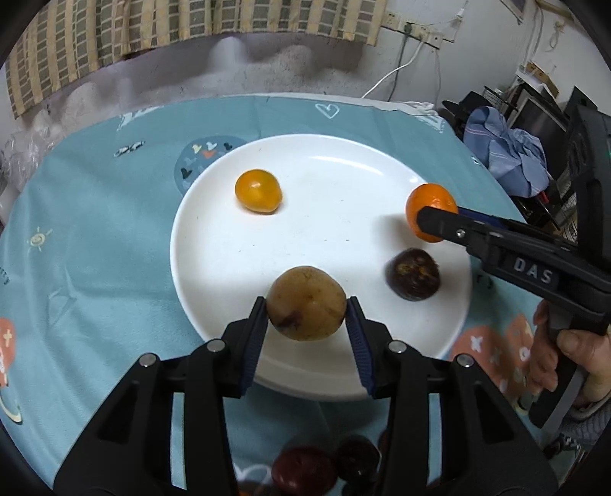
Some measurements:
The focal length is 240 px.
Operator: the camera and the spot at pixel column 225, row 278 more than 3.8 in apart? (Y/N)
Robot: Y
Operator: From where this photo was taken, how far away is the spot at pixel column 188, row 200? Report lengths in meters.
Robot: 0.173 m from the camera.
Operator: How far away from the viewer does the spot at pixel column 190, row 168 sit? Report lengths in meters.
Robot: The camera is 0.227 m from the spot at pixel column 190, row 168.
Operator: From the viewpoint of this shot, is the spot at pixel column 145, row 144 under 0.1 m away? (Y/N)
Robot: N
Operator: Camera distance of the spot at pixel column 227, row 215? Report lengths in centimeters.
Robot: Approximately 20.0 cm.
